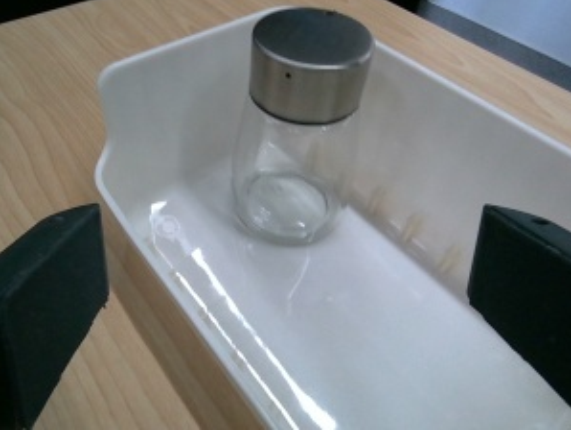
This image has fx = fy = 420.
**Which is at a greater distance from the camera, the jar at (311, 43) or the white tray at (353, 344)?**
the white tray

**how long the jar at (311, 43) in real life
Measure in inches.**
4.5 inches

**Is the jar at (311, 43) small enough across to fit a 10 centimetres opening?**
yep

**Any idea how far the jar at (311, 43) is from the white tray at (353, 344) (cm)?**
13.6 centimetres

